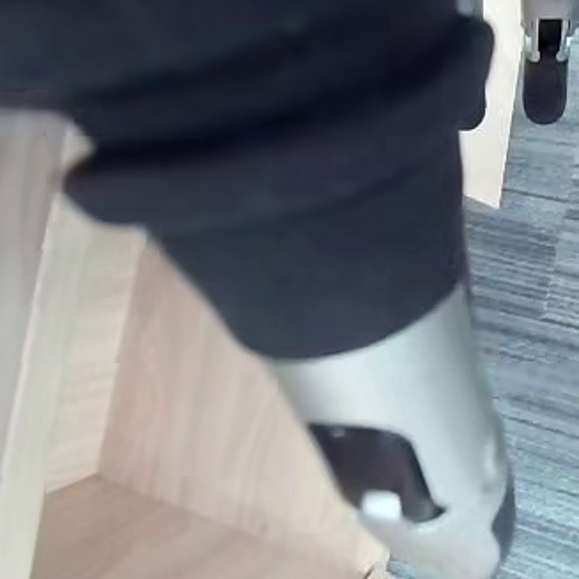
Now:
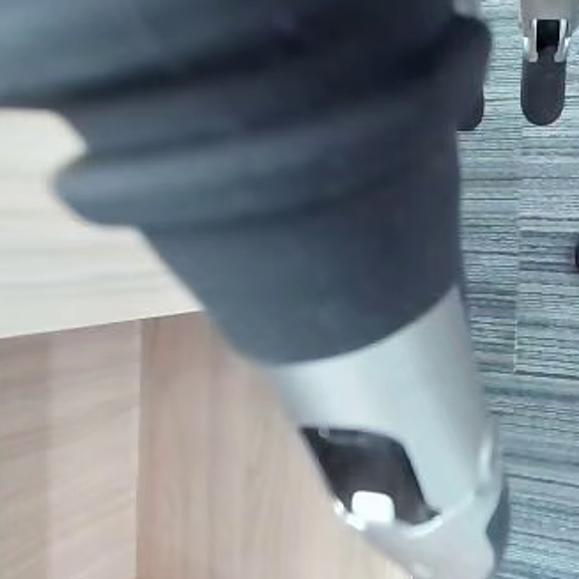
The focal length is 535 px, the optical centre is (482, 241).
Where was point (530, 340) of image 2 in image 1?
[563, 290]
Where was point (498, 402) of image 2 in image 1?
[519, 347]
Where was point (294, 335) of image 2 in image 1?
on the gripper
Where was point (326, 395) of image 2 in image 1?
on the gripper
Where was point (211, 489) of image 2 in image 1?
[201, 390]
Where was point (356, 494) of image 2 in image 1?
on the gripper
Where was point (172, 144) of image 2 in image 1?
on the gripper
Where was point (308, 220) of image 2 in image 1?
on the gripper
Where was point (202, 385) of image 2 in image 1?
hidden
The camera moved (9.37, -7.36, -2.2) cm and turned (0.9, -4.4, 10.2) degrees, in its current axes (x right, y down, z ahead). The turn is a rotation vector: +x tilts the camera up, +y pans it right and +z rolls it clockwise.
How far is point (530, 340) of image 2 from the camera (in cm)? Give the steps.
Match in image 1: (563, 290)
Lens distortion: small
Corrected for the turn = (563, 290) rotated by (-0.9, 4.4, -10.2) degrees = (614, 280)
Shift in x = 614 − 530 = 84 px
Pixels from centre = 614 − 482 = 132 px
Depth = (focal length × move right − pixels from centre × move ahead) ÷ shift = (535 × 9.37 − 132 × (-2.2)) ÷ 84 = (5012.95 − (-290.4)) ÷ 84 = 5303.35 ÷ 84 = 63.1 cm
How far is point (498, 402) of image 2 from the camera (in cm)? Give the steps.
Match in image 1: (519, 347)
Lens distortion: small
Corrected for the turn = (519, 347) rotated by (-0.9, 4.4, -10.2) degrees = (580, 345)
Shift in x = 580 − 498 = 82 px
Pixels from centre = 580 − 482 = 98 px
Depth = (focal length × move right − pixels from centre × move ahead) ÷ shift = (535 × 9.37 − 98 × (-2.2)) ÷ 82 = (5012.95 − (-215.6)) ÷ 82 = 5228.55 ÷ 82 = 63.8 cm
